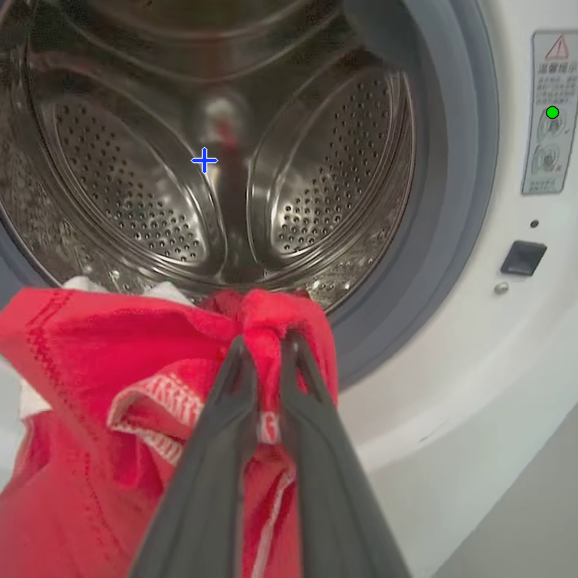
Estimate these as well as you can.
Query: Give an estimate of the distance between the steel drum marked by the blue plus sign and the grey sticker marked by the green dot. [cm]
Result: 43.6
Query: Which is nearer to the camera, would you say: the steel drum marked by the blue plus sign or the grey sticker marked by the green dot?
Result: grey sticker
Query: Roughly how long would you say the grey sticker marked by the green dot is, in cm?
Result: 8.2
